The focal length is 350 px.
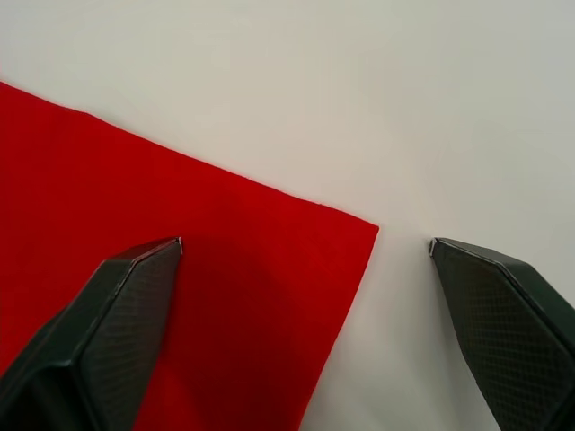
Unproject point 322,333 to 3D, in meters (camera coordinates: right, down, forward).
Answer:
(0.009, 0.033, 0.096)

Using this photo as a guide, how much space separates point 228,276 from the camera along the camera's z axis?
0.10 meters

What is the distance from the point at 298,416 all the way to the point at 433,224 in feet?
0.21

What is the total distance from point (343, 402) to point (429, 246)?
4.9 centimetres

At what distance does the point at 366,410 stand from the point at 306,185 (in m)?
0.06

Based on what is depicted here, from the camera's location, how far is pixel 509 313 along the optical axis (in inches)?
2.62

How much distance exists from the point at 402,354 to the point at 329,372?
0.066ft

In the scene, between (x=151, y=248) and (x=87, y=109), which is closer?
(x=151, y=248)

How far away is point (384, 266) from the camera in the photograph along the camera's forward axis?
3.91 inches

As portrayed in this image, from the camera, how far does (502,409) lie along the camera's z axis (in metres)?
0.07

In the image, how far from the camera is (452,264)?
0.09m

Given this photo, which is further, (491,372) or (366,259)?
(366,259)

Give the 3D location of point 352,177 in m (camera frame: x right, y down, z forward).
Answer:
(0.020, -0.011, 0.108)

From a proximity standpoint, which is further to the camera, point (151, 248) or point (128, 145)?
point (128, 145)

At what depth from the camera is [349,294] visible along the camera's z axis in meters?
0.10

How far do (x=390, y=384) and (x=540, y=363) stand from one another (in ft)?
0.14

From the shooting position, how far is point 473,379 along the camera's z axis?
9.2 centimetres

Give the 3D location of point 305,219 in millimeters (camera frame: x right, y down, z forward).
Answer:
(5, 2, 106)

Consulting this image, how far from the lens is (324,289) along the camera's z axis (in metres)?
0.10

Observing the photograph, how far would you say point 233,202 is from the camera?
0.11 meters

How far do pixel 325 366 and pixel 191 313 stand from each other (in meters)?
0.04
